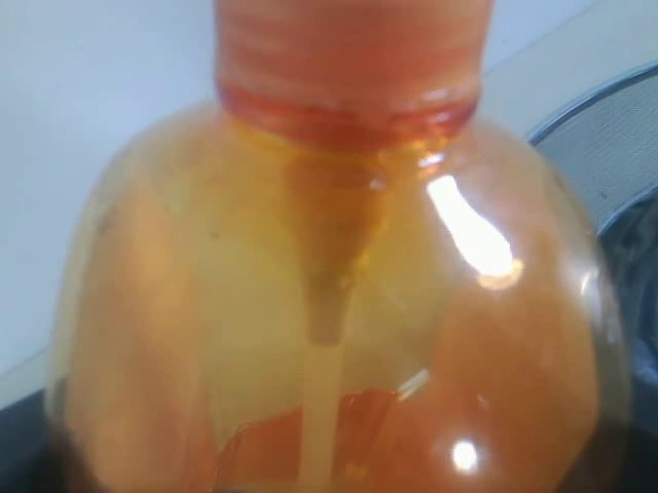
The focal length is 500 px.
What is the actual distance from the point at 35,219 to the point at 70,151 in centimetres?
6.0

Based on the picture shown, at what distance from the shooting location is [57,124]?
0.345 m

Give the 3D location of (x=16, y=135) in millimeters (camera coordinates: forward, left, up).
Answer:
(340, 206, 59)

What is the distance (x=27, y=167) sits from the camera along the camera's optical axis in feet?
1.160

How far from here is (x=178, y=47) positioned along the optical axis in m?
0.343

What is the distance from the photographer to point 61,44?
0.319 m

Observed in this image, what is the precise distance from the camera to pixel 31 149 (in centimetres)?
34.8

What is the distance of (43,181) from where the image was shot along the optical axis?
1.186 feet

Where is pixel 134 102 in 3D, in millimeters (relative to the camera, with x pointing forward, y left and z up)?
(352, 133, 84)

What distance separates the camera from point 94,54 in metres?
0.328

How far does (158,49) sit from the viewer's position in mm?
339

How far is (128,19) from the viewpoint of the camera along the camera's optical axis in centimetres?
32.3

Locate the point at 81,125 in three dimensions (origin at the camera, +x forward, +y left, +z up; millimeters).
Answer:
(350, 168, 67)
